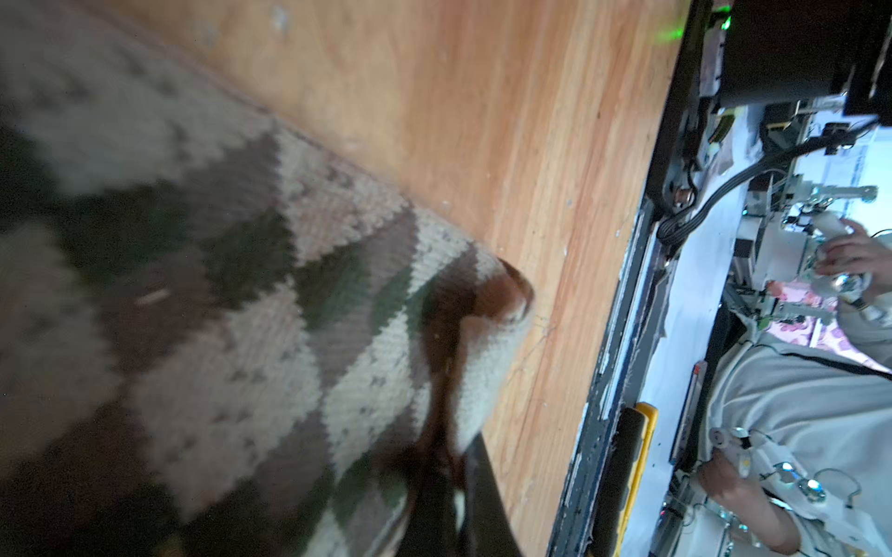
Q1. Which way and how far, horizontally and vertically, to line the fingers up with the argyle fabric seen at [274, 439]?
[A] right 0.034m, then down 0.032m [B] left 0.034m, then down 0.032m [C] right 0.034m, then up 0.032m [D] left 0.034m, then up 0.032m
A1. [D]

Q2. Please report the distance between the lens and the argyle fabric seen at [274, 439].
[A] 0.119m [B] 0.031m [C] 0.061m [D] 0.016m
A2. [C]

